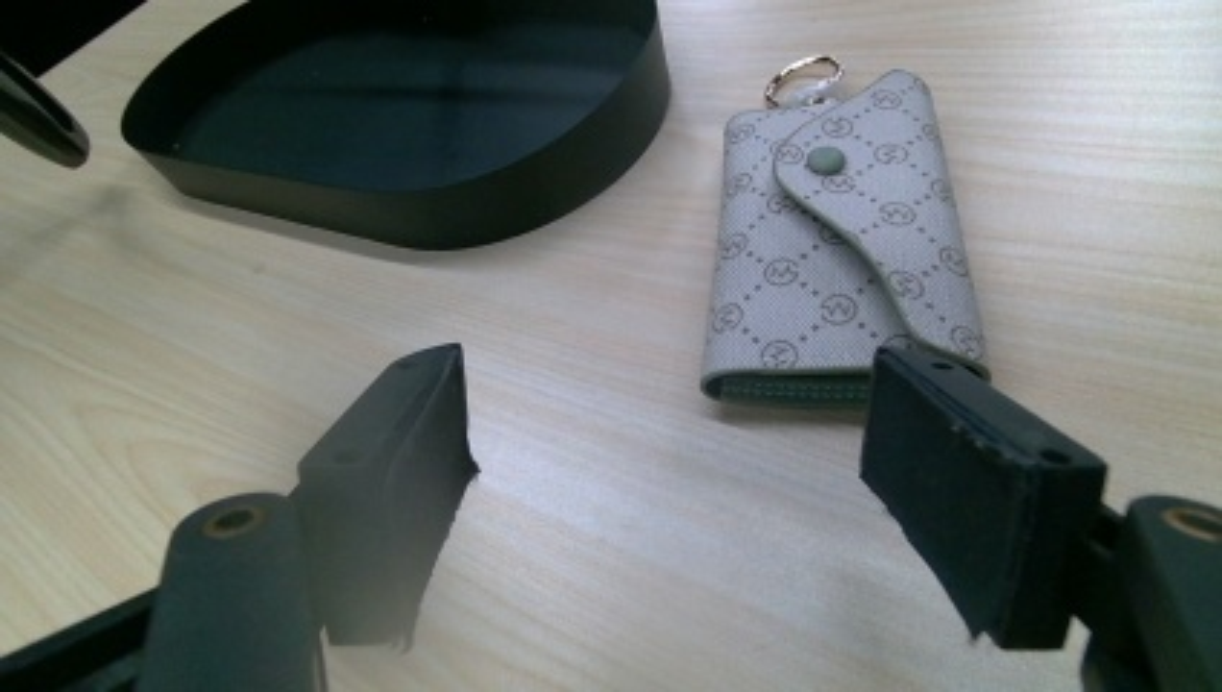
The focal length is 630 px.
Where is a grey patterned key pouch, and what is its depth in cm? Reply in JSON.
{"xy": [843, 281], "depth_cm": 15.6}
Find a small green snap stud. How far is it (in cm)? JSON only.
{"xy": [825, 160], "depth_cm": 17.2}
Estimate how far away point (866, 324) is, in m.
0.148
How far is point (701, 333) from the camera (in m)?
0.184
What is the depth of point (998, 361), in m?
0.156
